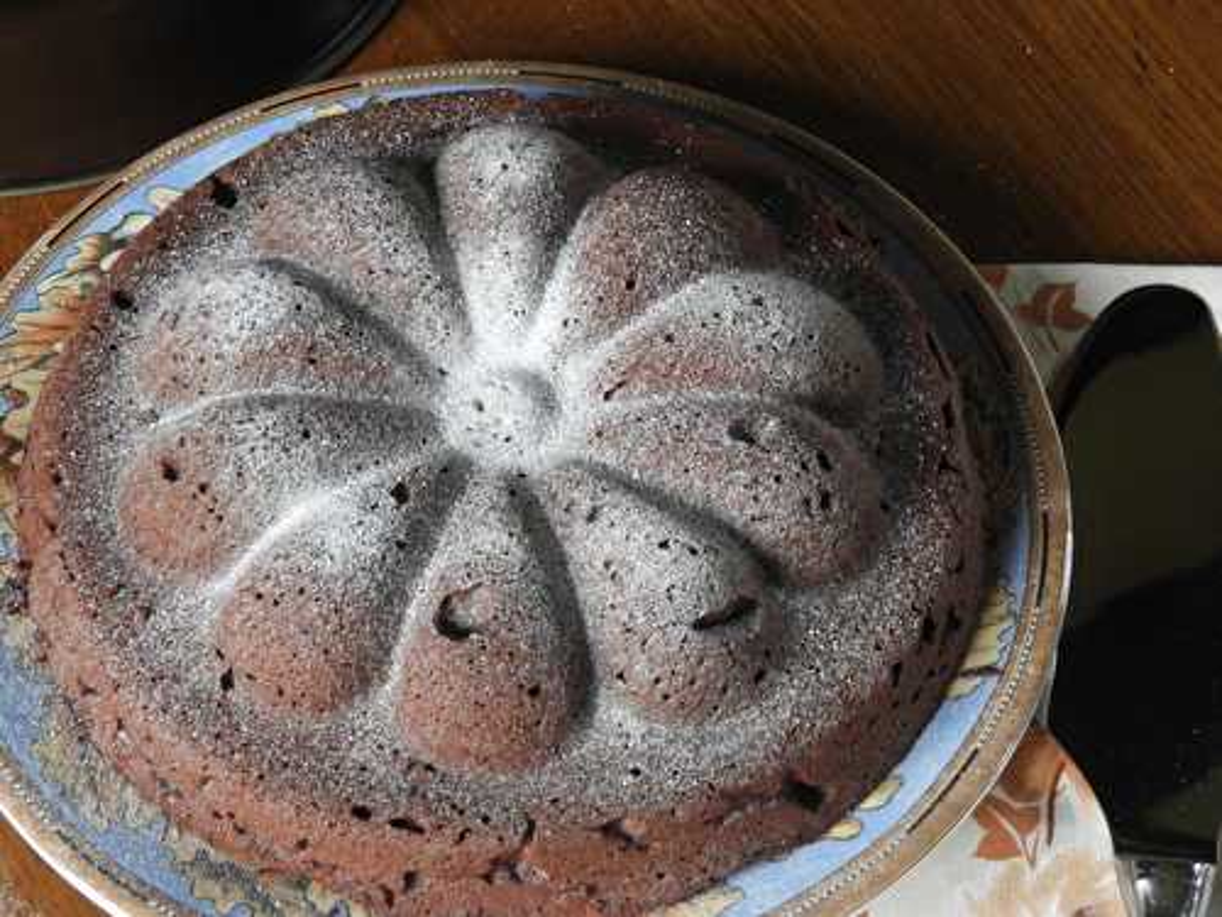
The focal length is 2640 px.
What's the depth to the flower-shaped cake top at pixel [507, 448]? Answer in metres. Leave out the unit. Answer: 0.655
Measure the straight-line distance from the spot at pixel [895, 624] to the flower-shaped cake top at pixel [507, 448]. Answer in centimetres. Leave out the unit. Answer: 10.5
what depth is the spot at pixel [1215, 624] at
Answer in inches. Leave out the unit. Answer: 27.7
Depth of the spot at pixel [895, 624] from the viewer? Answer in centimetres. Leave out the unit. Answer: 65.0
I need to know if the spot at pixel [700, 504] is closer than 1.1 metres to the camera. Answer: Yes.
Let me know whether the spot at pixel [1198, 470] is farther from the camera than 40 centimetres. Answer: Yes.
